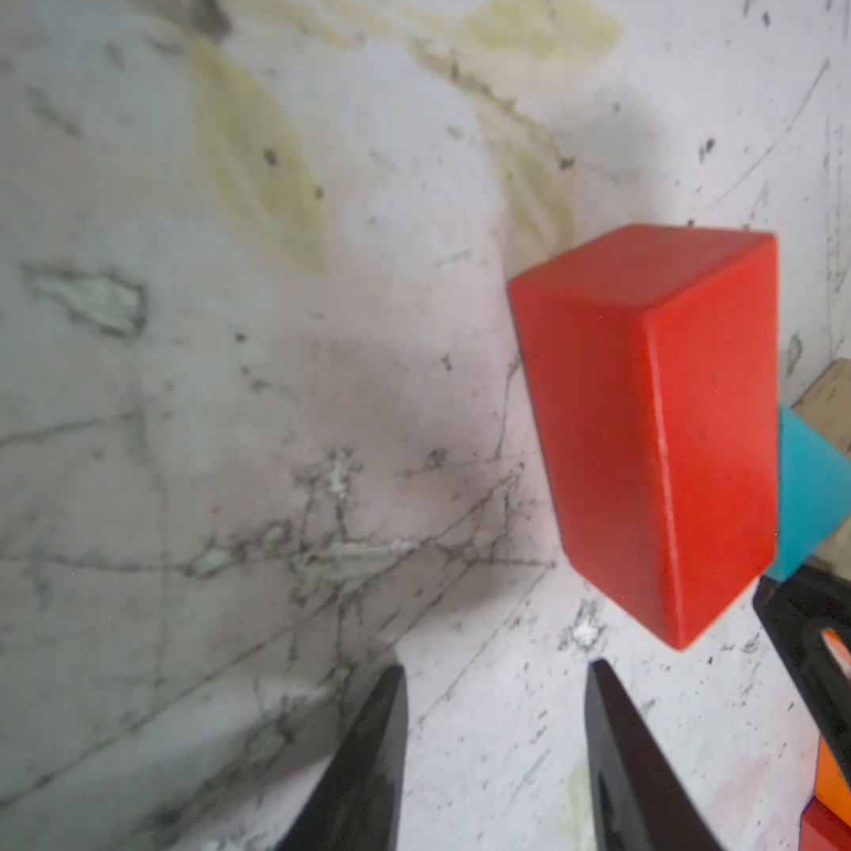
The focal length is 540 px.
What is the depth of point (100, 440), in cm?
6.2
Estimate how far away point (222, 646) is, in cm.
7.7
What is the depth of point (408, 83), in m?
0.071
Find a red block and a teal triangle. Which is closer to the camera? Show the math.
Red block: at (647, 315), depth ≈ 6.6 cm
Teal triangle: at (822, 485), depth ≈ 11.1 cm
Compare the depths: 6.6 < 11.1
Closer to the camera: red block
